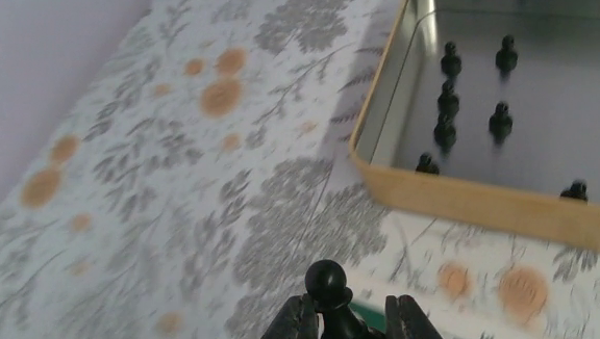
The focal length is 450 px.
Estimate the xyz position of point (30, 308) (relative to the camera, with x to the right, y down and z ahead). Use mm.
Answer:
(-203, 105, 362)

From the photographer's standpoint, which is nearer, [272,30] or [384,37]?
[384,37]

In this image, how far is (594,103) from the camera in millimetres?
286

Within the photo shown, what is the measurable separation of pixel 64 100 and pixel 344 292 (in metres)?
0.458

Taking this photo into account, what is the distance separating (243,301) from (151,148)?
6.67 inches

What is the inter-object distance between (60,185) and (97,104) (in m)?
0.088

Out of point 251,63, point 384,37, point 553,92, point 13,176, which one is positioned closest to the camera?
point 553,92

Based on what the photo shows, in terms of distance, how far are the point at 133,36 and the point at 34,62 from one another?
0.098 meters

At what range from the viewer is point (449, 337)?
0.827 ft

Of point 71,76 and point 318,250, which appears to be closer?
point 318,250

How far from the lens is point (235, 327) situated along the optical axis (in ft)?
0.985

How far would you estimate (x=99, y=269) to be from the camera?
1.174 feet

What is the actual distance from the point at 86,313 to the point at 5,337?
0.068 m

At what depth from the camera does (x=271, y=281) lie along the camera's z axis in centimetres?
30.7

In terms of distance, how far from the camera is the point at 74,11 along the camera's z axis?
1.482 ft

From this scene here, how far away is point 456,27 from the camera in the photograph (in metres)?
0.353

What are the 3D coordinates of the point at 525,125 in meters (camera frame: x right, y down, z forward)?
(0.155, -0.030, 0.295)

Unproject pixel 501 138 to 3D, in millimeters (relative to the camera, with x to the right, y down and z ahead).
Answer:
(138, -21, 296)

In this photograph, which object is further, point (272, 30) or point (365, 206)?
point (272, 30)

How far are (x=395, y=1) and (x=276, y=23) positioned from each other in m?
0.114

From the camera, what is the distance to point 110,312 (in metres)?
0.336

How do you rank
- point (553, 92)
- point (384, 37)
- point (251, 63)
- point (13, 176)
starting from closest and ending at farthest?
point (553, 92), point (384, 37), point (251, 63), point (13, 176)

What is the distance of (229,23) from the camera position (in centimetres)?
45.3
